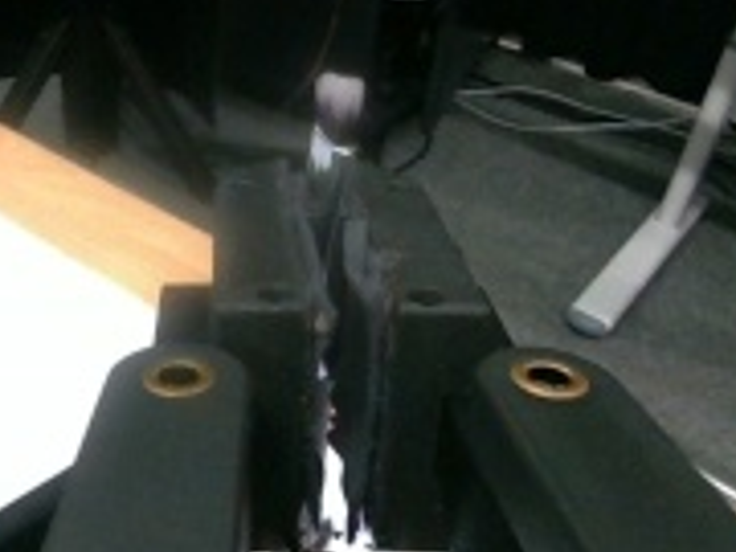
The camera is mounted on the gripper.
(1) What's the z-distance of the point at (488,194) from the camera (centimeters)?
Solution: 181 cm.
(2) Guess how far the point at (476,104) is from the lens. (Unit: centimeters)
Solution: 207 cm.
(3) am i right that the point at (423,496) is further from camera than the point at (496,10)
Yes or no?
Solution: No.
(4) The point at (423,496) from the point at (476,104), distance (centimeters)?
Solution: 204 cm.
